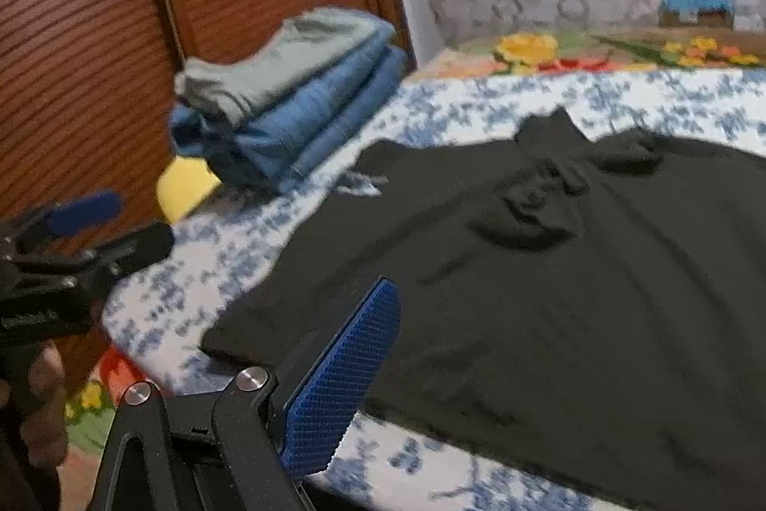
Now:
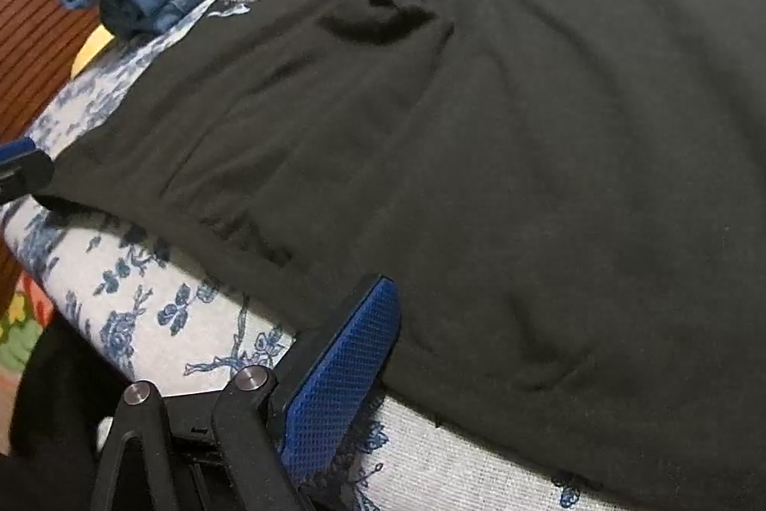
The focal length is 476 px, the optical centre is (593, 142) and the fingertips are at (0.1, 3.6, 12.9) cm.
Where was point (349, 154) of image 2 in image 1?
[539, 348]
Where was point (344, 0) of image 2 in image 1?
[490, 210]
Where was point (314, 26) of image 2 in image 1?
[463, 228]
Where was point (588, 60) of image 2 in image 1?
[690, 271]
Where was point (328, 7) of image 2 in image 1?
[472, 211]
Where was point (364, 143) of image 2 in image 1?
[548, 340]
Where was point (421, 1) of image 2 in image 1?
[559, 220]
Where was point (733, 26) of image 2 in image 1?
out of view
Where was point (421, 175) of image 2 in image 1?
[595, 362]
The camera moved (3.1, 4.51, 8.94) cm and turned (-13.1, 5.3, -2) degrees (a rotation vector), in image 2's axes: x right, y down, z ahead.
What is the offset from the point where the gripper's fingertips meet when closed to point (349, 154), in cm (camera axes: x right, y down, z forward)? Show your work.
In image 1: (539, 348)
Lens distortion: too large to triangulate
Depth ~ 14.6 cm
Right of the camera ~ -8.3 cm
Down from the camera ~ 0.4 cm
From the fingertips = (right, down, depth) - fingertips = (-8.3, 0.4, 14.6) - (0.1, 3.6, 12.9) = (-8.4, -3.2, 1.7) cm
Is that point where the fingertips would close? no
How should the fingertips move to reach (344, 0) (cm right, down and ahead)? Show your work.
In image 1: (490, 210)
Lens distortion: too large to triangulate
Depth ~ 21.1 cm
Right of the camera ~ -12.7 cm
Down from the camera ~ -7.2 cm
From the fingertips = (right, down, depth) - fingertips = (-12.7, -7.2, 21.1) - (0.1, 3.6, 12.9) = (-12.8, -10.8, 8.2) cm
Is that point where the fingertips would close? no
